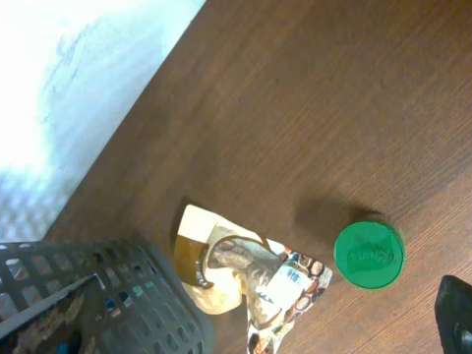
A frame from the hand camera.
Query: Exercise: find the lateral displacement from the fingertips to the green lid.
A: 9.1 cm to the left B: 9.1 cm to the right
Result: B
Query: Exercise: find the lateral displacement from the fingertips to the snack bag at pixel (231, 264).
A: 5.7 cm to the right B: 5.7 cm to the left
Result: B
Query: Along the gripper's forward direction, how far do the fingertips have left to the snack bag?
A: 25.9 cm B: 38.5 cm
Result: A
Query: How far away along the pointing direction is the green lid from the gripper fingertips?
A: 17.7 cm B: 12.6 cm C: 24.8 cm D: 34.8 cm
Result: A
